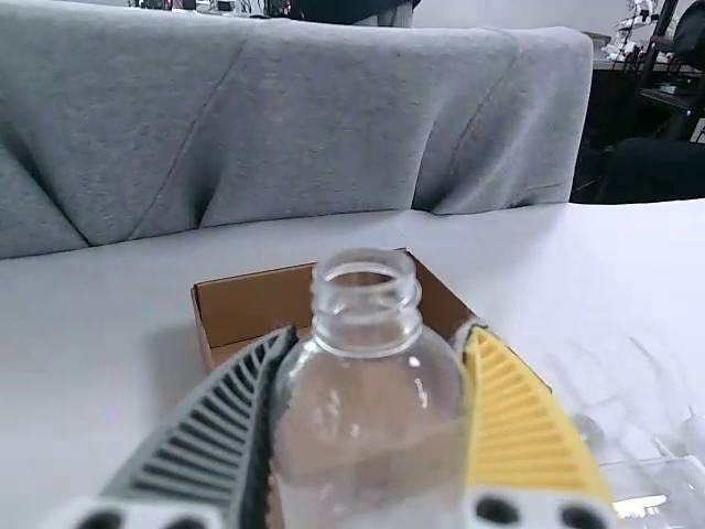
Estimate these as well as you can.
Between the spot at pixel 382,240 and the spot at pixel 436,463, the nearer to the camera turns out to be the spot at pixel 436,463.
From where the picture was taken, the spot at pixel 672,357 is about 34.7 centimeters away.
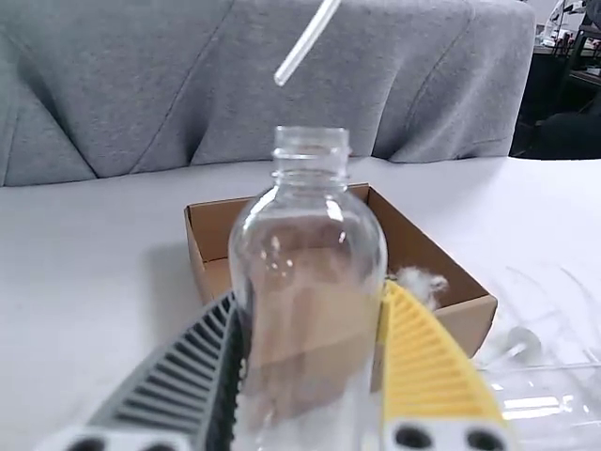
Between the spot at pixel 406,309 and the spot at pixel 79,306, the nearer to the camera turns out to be the spot at pixel 406,309.
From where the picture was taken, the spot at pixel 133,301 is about 31.1 centimeters away.
